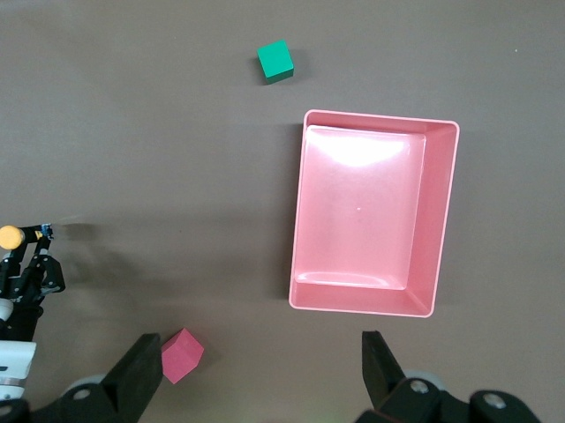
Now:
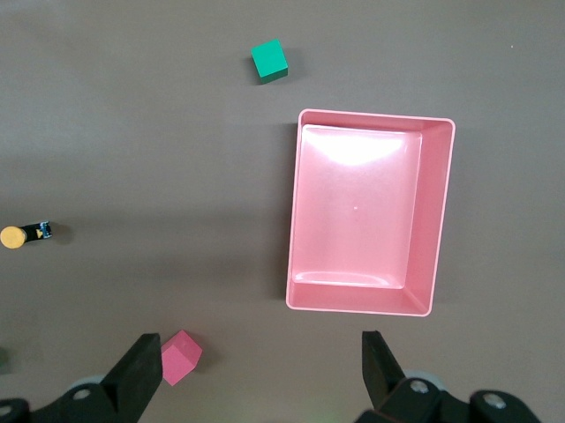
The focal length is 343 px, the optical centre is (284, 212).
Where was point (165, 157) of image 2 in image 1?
[170, 156]
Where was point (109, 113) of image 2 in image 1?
[115, 111]
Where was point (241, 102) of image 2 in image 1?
[246, 102]
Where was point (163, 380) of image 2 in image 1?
[164, 379]
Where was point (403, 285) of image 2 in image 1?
[404, 287]
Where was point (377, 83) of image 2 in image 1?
[382, 85]
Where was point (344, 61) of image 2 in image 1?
[350, 62]
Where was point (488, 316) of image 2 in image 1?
[489, 318]
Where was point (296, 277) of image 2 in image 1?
[298, 277]
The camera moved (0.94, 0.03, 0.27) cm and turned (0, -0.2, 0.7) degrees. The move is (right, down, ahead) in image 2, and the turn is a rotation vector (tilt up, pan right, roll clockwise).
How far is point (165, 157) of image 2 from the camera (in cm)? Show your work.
Match in image 1: (170, 156)
Lens distortion: small
Without the rotation = (170, 156) rotated by (0, 0.2, -0.7) degrees = (171, 157)
Parallax in x = 171 - 165 = 6 px, too small to triangulate
Depth by eye: about 63.3 cm
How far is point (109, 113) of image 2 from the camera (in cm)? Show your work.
Match in image 1: (115, 111)
Lens distortion: small
Without the rotation = (115, 111) rotated by (0, 0.2, -0.7) degrees = (115, 113)
Parallax in x = 115 - 109 = 6 px, too small to triangulate
Depth by eye: about 62.2 cm
